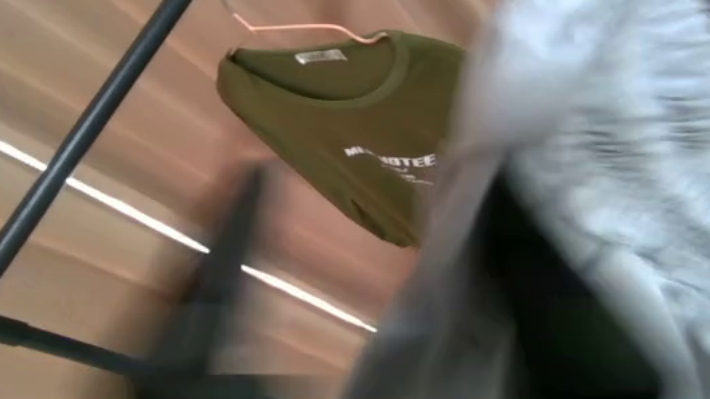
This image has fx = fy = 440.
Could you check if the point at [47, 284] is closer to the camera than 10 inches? no
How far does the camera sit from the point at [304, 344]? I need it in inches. 35 inches
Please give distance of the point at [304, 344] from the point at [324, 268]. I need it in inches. 7 inches
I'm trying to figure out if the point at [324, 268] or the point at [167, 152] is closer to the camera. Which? the point at [167, 152]
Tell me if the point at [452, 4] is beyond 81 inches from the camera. no
